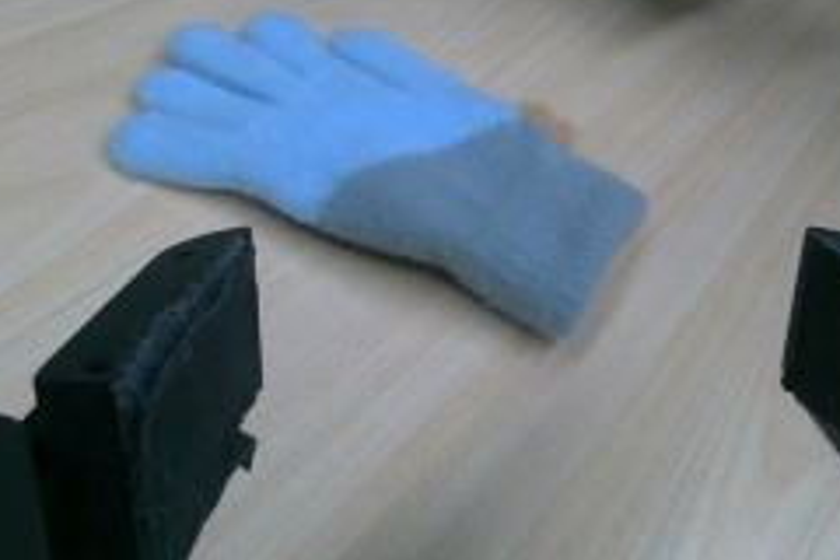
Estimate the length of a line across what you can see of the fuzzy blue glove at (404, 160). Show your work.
Physical size ~ 13.1 cm
Endpoints: (161, 66), (621, 244)
Size in pixels = sqrt((621 - 161)**2 + (244 - 66)**2) = 493 px
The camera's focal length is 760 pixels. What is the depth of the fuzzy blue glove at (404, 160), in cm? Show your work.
Distance from the camera = focal length * physical size / size in pixels = 760 * 13.1 / 493 = 20.2 cm
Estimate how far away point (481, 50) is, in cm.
25.0
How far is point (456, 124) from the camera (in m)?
0.205
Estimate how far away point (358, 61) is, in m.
0.219
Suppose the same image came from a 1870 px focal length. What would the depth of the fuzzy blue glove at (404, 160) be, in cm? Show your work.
Distance from the camera = focal length * physical size / size in pixels = 1870 * 13.1 / 493 = 49.7 cm
